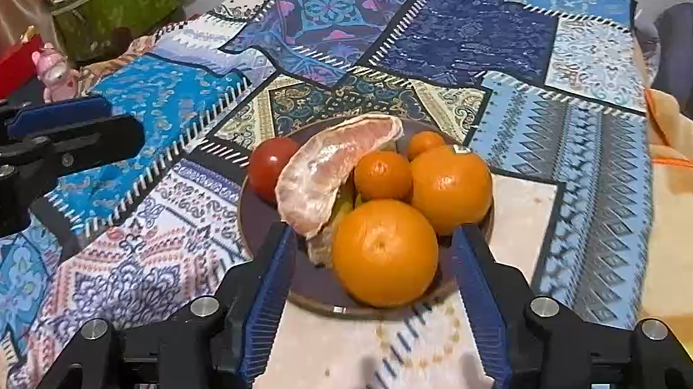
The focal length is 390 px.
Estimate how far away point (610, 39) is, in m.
0.417
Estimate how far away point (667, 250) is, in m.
0.229
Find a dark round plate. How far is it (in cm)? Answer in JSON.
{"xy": [318, 291], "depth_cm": 24.1}
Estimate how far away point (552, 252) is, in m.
0.252
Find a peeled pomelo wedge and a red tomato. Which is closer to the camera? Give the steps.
Peeled pomelo wedge: at (311, 178), depth ~ 25.6 cm
Red tomato: at (269, 158), depth ~ 28.5 cm
Compare the depths: 25.6 < 28.5
Closer to the camera: peeled pomelo wedge
